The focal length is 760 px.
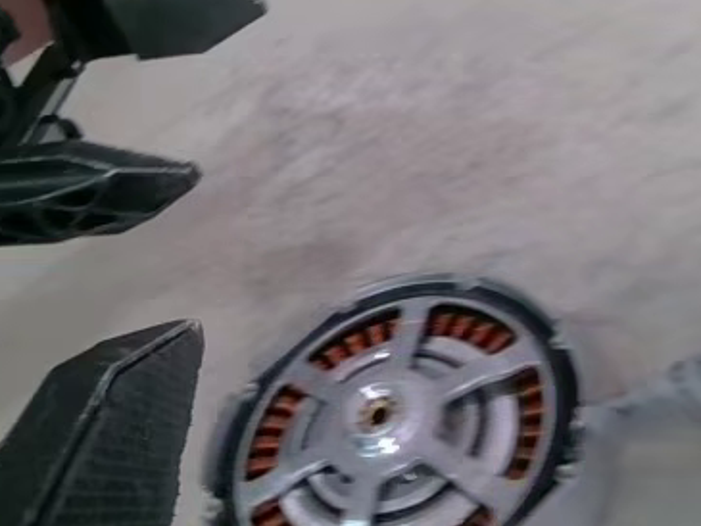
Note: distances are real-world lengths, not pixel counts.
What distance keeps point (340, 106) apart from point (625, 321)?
0.188 m

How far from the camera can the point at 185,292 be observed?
28.5 centimetres

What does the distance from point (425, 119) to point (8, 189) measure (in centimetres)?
15.9

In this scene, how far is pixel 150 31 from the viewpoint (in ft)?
0.910

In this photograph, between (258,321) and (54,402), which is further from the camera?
(258,321)

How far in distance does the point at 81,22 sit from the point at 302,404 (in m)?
0.165

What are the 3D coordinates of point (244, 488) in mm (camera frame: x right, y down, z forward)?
(-24, 51, 173)

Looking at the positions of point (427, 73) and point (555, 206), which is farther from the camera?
point (427, 73)

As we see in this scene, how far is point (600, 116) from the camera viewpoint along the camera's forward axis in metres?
0.257

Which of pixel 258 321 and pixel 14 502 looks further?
pixel 258 321

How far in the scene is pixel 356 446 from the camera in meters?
0.170

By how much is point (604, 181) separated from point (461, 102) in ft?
0.279

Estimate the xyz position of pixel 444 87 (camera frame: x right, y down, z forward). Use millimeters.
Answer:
(40, -73, 314)

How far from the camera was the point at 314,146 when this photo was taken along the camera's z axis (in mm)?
323

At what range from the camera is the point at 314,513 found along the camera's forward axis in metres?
0.164

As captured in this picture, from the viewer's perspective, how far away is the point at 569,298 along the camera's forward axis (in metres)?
0.203

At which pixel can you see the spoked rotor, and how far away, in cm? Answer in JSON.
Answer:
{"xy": [385, 425], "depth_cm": 17.0}

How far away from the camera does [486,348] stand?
17.7 centimetres
